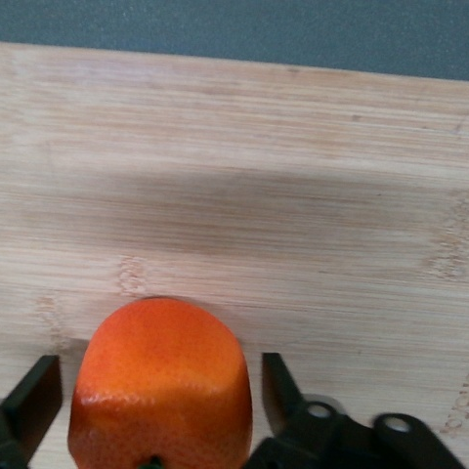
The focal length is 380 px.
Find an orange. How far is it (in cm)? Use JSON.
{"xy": [162, 393], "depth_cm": 11.7}
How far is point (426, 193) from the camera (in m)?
0.137
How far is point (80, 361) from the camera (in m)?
0.169
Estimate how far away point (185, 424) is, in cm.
11.6
